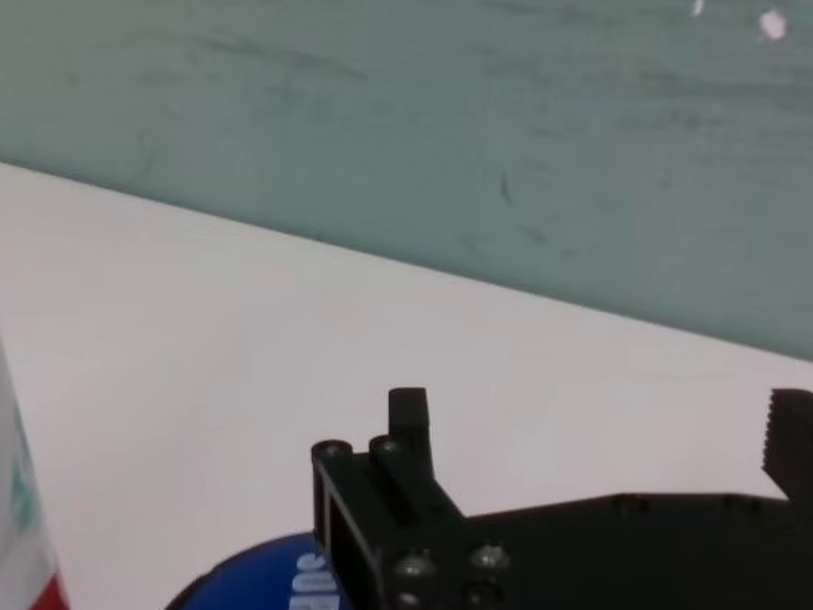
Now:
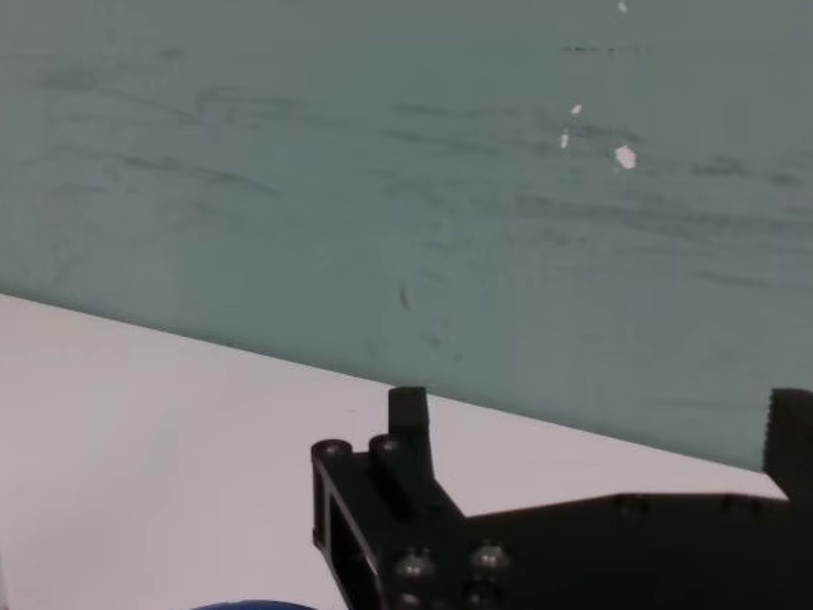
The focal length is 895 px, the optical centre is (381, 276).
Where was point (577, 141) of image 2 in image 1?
[714, 7]
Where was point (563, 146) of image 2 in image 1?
[696, 13]
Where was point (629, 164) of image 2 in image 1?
[777, 32]
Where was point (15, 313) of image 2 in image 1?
[102, 207]
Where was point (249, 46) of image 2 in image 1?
out of view
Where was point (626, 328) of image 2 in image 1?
[763, 225]
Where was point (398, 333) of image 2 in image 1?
[497, 229]
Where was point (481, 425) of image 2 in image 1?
[589, 331]
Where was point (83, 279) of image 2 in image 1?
[167, 171]
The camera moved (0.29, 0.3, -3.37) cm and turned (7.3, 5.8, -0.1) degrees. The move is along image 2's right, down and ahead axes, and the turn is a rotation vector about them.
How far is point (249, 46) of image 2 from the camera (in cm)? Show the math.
In image 1: out of view, so can't triangulate
Depth by eye ≈ 45.1 cm
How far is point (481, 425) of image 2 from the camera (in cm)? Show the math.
In image 1: (589, 331)
Lens distortion: small
Corrected for the turn = (589, 331) rotated by (-7.3, -5.8, 0.1) degrees = (498, 445)
Shift in y = 445 - 425 = 20 px
Pixels from centre = 445 - 276 = 169 px
Depth = (focal length · move down - pixels from centre · move ahead) / shift = (895 · 0.3 - 169 · (-3.37)) / 20 = (268.5 - (-569.53)) / 20 = 838.03 / 20 = 41.9 cm
